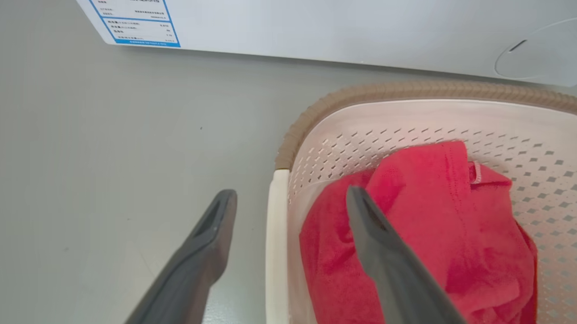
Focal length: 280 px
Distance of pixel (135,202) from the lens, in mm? The depth is 314 millimetres.
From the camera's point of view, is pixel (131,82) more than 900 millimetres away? no
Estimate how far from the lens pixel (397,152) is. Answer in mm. Estimated at 257 millimetres.
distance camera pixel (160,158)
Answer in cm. I'd estimate 33.1 centimetres.
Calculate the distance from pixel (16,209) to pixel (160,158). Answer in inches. Roughly 6.5 inches in a straight line.
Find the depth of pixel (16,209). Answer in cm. Somewhere near 30.2 centimetres.
